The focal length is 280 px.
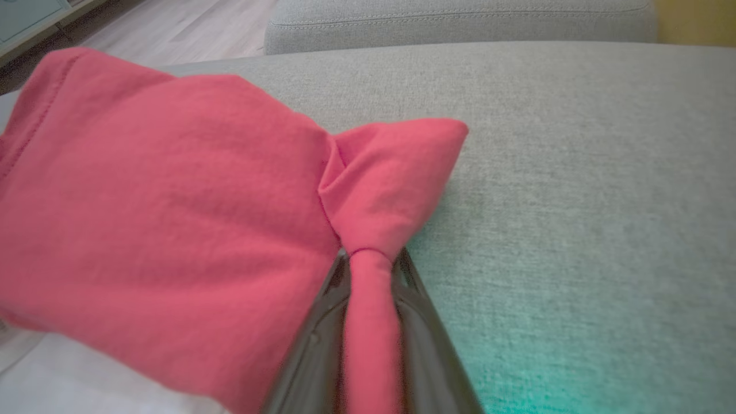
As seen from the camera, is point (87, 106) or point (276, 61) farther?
point (276, 61)

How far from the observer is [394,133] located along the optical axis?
9.8 cm

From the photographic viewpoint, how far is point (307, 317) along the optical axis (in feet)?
0.243

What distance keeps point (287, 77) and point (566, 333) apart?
0.222m

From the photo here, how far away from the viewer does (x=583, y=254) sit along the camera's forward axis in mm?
96

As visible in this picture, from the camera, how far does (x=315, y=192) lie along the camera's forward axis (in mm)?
104

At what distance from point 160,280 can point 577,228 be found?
0.142 m

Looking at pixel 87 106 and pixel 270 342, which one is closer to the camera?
pixel 270 342

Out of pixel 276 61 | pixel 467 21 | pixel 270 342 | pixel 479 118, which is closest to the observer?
pixel 270 342

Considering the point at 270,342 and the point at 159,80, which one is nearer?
the point at 270,342

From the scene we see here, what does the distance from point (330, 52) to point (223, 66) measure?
0.095 m

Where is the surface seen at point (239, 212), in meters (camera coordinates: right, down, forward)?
(-0.043, -0.006, 0.094)

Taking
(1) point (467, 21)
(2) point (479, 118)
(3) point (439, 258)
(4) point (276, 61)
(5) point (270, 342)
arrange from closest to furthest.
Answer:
(5) point (270, 342) → (3) point (439, 258) → (2) point (479, 118) → (4) point (276, 61) → (1) point (467, 21)

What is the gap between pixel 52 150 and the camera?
104 mm

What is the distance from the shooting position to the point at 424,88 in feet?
0.556

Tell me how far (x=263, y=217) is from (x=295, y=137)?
3.2cm

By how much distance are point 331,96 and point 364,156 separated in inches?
3.93

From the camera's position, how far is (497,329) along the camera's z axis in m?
0.086

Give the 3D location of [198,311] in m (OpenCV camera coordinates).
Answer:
(-0.050, 0.024, 0.082)

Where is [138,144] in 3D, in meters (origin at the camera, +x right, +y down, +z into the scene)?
(-0.082, -0.030, 0.098)

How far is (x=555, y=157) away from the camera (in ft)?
0.402

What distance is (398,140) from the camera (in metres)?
0.096

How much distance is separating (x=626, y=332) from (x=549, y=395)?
3.2 centimetres
